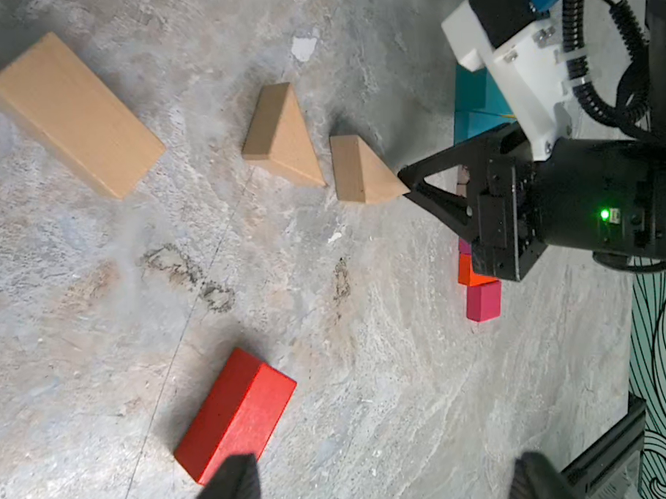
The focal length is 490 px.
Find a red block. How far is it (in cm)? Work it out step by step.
Position in the image: (232, 427)
Edges: (202, 405), (266, 443)
Size in pixels = √((266 − 202)² + (443 − 405)²) = 74 px
Actual size ≈ 3.9 cm
Distance from the camera = focal length × actual size / size in pixels = 490 × 3.9 / 74 = 25.8 cm
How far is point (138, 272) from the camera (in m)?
0.24
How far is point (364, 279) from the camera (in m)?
0.34
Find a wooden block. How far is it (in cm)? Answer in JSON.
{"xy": [61, 104], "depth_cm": 18.9}
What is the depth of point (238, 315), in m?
0.28
